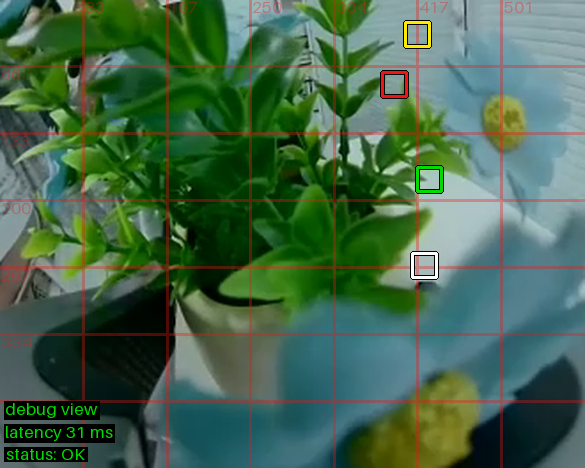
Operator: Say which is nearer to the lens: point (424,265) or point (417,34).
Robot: point (424,265)
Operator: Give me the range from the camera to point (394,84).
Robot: 74.6 cm
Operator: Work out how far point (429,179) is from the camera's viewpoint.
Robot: 54.4 cm
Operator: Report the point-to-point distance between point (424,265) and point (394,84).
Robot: 65.2 cm
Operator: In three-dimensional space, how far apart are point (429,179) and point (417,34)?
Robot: 40.9 cm
